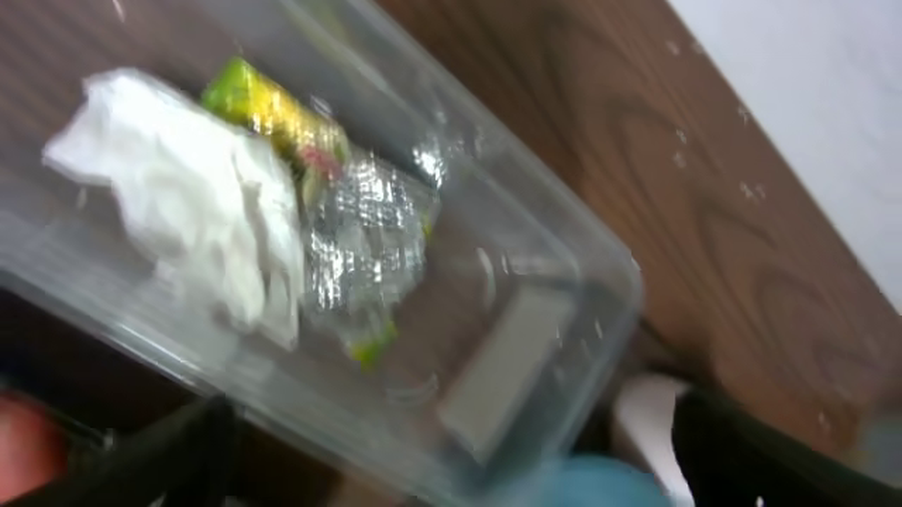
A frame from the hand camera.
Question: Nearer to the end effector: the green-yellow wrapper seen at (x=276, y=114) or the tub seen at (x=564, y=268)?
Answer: I'd say the tub.

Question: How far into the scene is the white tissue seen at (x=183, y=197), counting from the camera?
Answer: Close to 19.7 cm.

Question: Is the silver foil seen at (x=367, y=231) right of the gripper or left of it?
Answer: For the silver foil seen at (x=367, y=231), it's left.

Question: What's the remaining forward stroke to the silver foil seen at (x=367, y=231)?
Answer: Approx. 14.7 cm.

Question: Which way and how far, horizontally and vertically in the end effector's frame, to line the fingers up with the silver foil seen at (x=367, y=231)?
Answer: You'd move 4.4 cm left and 2.2 cm down.

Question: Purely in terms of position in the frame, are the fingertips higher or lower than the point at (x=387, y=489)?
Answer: The fingertips are higher in the frame.

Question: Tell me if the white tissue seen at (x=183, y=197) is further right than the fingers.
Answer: Nope.

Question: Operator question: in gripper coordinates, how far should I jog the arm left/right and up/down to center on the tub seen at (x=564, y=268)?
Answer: It's 5.3 cm right and 2.9 cm down in the gripper's frame.

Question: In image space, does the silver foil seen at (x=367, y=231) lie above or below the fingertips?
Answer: The silver foil seen at (x=367, y=231) appears above the fingertips in the picture.

